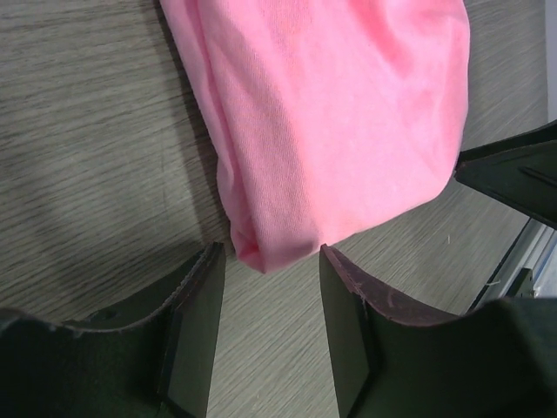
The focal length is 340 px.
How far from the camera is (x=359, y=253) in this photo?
0.748ft

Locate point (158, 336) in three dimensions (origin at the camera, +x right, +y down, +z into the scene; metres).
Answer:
(-0.023, 0.024, 0.066)

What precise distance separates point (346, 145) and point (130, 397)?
124mm

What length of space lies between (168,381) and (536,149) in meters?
0.238

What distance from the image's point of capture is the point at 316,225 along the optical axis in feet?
0.483

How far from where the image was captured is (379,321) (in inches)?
2.65

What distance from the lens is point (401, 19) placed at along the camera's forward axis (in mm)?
172

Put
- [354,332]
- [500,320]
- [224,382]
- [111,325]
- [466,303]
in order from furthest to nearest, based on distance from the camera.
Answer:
1. [466,303]
2. [224,382]
3. [354,332]
4. [111,325]
5. [500,320]

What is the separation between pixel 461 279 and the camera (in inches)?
13.42

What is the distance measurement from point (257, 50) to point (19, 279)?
11.1 cm

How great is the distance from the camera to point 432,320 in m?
0.067

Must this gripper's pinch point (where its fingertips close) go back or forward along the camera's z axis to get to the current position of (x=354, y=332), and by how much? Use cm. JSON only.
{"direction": "back", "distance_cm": 6.5}

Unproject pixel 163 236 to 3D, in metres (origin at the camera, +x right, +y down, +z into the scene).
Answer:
(-0.048, 0.011, 0.141)

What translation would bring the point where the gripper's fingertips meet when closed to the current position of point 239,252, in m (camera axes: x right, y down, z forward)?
(-0.015, 0.001, 0.009)

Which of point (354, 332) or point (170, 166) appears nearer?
point (354, 332)

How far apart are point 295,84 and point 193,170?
0.183ft

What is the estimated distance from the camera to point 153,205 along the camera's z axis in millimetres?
137

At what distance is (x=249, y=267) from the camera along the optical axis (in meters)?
0.171

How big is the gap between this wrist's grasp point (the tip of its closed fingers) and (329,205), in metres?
0.033

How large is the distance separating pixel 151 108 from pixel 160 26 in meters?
0.033

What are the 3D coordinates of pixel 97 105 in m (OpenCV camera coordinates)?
(-0.066, -0.038, 0.122)

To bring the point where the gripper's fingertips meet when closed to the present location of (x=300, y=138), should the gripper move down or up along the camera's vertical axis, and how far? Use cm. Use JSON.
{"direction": "up", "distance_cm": 4.6}

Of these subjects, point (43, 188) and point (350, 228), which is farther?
point (350, 228)

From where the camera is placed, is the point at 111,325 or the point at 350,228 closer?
the point at 111,325

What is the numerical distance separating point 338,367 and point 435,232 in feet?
0.743

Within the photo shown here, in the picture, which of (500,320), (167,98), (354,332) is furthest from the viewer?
(167,98)

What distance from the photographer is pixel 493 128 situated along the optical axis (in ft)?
1.210
